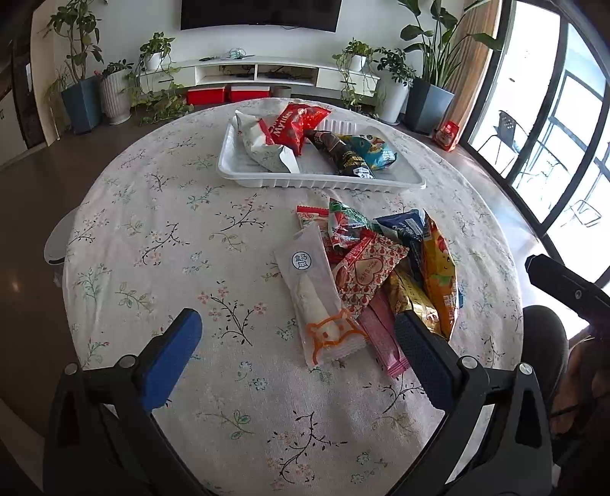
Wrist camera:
Operator: For this image, is the point at 321,154 less than 10 centimeters away from the camera? (yes/no)
Robot: No
Operator: For this image, is the point at 137,261 less than 10 centimeters away from the camera? (yes/no)
Robot: No
Operator: For this image, is the point at 155,77 less than 65 centimeters away from the camera? (yes/no)
Robot: No
